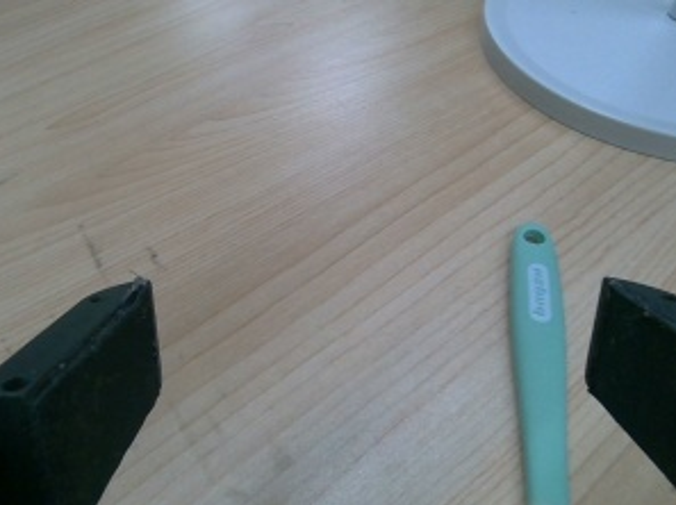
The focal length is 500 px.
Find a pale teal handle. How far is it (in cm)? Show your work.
Pixel: (538, 330)
Edge pixels: (517, 385), (565, 382)
Size in the image = √((565 - 517)² + (385 - 382)²) = 48 px
Actual size ≈ 1.5 cm
Distance from the camera = focal length · actual size / size in the image = 500 · 1.5 / 48 = 15.6 cm
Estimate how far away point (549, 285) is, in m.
0.176
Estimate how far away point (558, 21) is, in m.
0.265
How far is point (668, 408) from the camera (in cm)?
7.7
